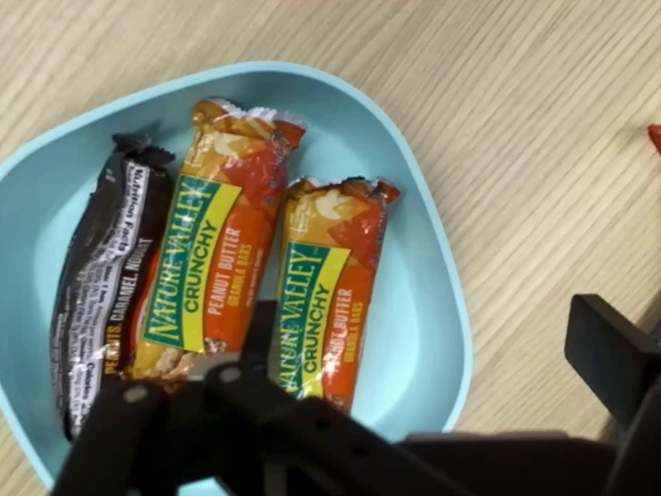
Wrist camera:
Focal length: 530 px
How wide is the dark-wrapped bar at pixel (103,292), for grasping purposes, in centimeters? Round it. approximately 3 cm
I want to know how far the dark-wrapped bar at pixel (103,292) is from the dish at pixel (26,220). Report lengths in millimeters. approximately 44 mm
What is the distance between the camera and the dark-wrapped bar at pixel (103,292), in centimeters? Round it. approximately 21 cm
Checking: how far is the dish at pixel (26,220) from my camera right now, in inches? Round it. approximately 8 in
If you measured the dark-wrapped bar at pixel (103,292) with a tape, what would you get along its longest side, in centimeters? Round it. approximately 12 cm
